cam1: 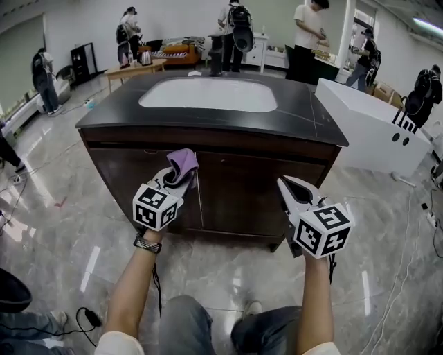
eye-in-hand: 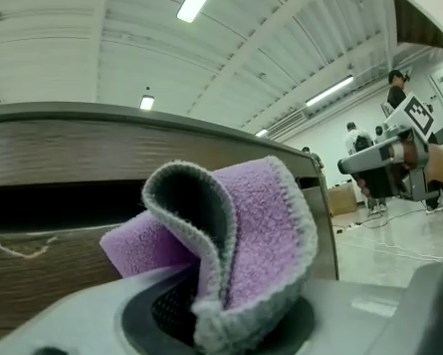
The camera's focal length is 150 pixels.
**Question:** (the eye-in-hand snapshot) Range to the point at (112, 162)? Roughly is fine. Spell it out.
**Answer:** nine centimetres

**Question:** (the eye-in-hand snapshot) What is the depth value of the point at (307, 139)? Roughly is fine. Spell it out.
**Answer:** four hundred thirty-three centimetres

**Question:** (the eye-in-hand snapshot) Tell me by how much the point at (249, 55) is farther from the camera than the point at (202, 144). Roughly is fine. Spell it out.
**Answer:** one hundred eighty-two centimetres

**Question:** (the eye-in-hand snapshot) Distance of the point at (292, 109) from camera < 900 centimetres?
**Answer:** yes

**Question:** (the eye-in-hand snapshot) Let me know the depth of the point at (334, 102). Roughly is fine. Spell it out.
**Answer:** three hundred fifty-six centimetres

